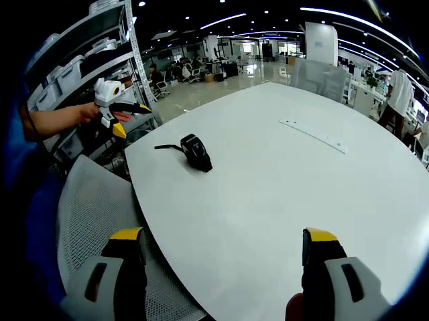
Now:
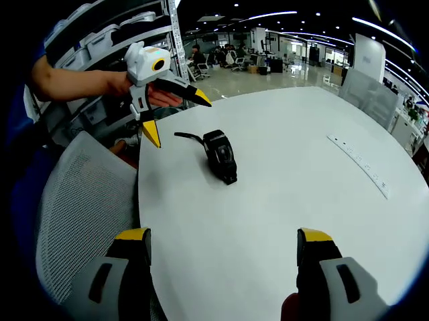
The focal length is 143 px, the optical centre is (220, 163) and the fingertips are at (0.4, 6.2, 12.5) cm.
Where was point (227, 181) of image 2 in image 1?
[205, 170]
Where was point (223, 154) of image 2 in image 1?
[198, 149]
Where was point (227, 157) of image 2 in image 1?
[201, 151]
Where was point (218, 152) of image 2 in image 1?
[194, 148]
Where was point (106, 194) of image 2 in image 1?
[112, 203]
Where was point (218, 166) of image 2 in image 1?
[196, 159]
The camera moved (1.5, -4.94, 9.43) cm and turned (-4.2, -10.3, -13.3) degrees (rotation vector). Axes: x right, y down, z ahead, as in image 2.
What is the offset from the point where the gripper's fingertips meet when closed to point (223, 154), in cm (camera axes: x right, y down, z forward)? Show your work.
Same point in image 1: (198, 149)
Lens distortion: too large to triangulate
Depth ~ 26.9 cm
Right of the camera = (x - centre x) * depth / focal length = (223 - 220) * 26.9 / 143 = 0.6 cm
Down from the camera = (y - centre y) * depth / focal length = (154 - 163) * 26.9 / 143 = -1.7 cm
Offset = (right, down, depth) - fingertips = (0.6, -1.7, 26.9) - (0.4, 6.2, 12.5) = (0.2, -7.9, 14.4) cm
Between the fingers? no
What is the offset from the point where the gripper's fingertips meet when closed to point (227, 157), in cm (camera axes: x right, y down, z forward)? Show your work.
Same point in image 1: (201, 151)
Lens distortion: small
Corrected for the turn = (201, 151) rotated by (4.2, 10.3, 13.3) degrees = (231, 139)
Disparity in y = 139 - 157 = -18 px
Pixels from centre = 139 - 163 = -24 px
Depth = (focal length * move down - pixels from centre * move ahead) / disparity = (143 * (-4.94) - (-24) * 9.43) / (-18) = (-706.42 - (-226.32)) / (-18) = -480.1 / (-18) = 26.7 cm
Right of the camera = (x - centre x) * depth / focal length = (227 - 220) * 26.7 / 143 = 1.3 cm
Down from the camera = (y - centre y) * depth / focal length = (157 - 163) * 26.7 / 143 = -1.1 cm
Offset = (right, down, depth) - fingertips = (1.3, -1.1, 26.7) - (0.4, 6.2, 12.5) = (0.9, -7.3, 14.2) cm
Between the fingers? no
